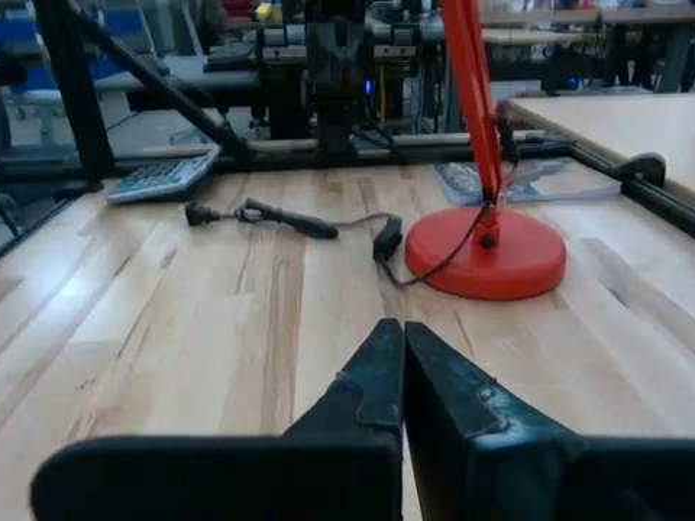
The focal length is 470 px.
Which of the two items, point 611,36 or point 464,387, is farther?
point 611,36

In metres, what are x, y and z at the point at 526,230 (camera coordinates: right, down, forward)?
(0.174, -0.029, 0.449)

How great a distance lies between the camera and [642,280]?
41.1 cm

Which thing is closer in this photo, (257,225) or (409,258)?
(409,258)

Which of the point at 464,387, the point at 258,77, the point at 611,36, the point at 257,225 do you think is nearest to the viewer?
the point at 464,387

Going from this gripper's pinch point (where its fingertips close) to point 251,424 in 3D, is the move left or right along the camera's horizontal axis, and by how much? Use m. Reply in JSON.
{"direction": "left", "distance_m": 0.072}

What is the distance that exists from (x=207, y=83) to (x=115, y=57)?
0.417 metres

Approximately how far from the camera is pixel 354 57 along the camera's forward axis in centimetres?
51.0

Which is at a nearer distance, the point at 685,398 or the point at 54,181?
the point at 685,398

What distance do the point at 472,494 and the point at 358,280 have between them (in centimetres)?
37.5

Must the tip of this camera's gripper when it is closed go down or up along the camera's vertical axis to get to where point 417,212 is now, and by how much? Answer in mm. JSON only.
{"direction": "up", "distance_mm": 78}

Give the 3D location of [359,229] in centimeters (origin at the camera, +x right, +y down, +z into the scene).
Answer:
(1.4, -3.5, 53.0)

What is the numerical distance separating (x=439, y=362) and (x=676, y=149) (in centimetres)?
86.8

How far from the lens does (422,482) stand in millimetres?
83

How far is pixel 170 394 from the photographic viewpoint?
31.2 centimetres

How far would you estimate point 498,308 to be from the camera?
1.255ft

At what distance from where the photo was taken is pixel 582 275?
42.3cm

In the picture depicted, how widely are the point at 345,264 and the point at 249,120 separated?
0.781 metres

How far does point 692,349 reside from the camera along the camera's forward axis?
1.072 ft

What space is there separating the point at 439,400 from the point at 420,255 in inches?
14.08

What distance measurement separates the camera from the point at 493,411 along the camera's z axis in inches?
2.52

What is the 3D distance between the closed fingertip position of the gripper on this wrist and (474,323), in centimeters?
27.3

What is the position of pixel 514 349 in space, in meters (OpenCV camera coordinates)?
(0.122, 0.065, 0.337)

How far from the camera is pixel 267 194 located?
644mm

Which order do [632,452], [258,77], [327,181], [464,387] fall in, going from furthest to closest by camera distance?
[258,77], [327,181], [464,387], [632,452]

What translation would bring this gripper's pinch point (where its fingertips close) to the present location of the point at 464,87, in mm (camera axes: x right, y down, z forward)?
(60, -129, 186)

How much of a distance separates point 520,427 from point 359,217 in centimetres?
50.7
